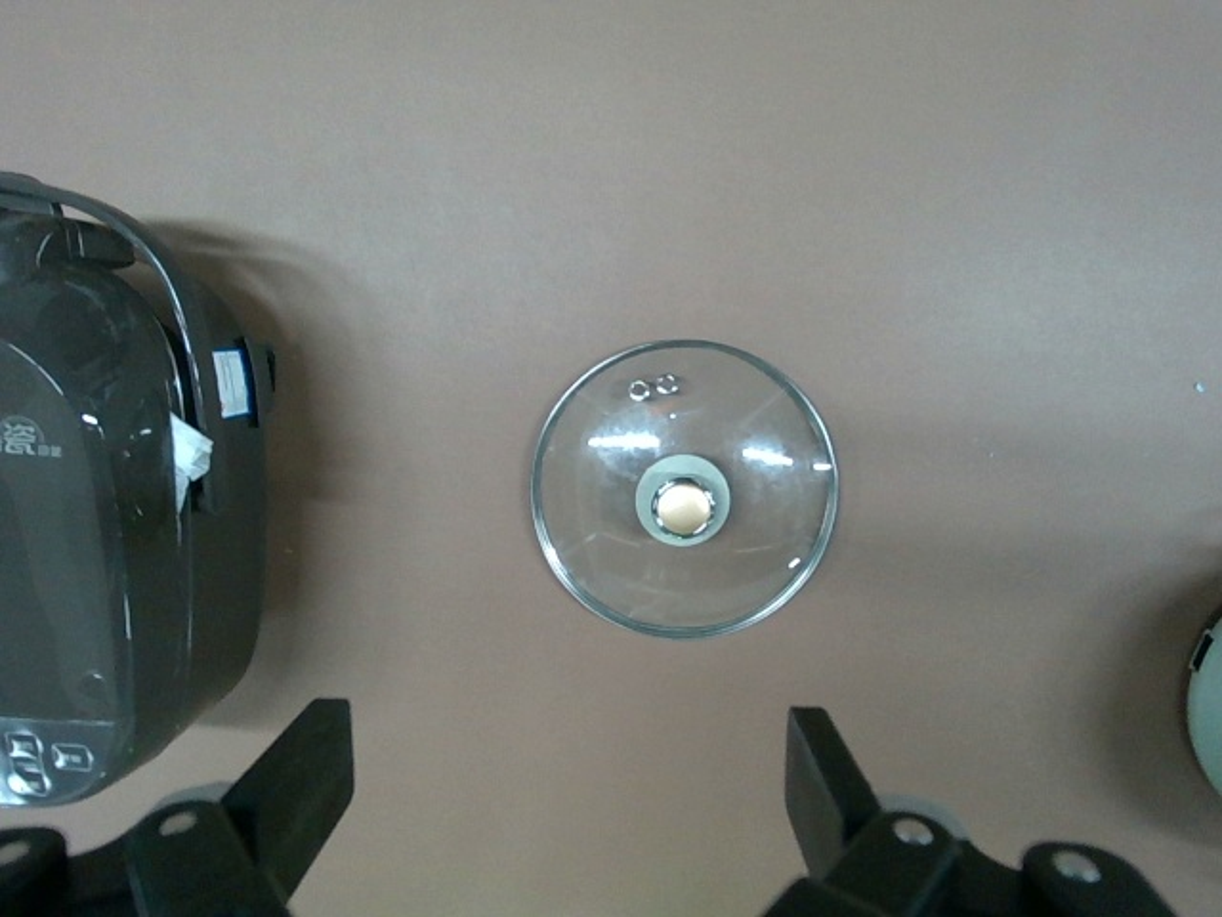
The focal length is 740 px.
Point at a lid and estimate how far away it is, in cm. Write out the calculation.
Location: (684, 478)
Opposite edges: (531, 489), (837, 489)
Size in the image = 837 − 531 = 306 px
True size ≈ 24.3 cm
Distance = focal length × true size ÷ size in the image = 740 × 24.3 ÷ 306 = 58.8 cm
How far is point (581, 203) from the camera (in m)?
0.56
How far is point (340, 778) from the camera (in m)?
0.15
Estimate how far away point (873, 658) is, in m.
0.61
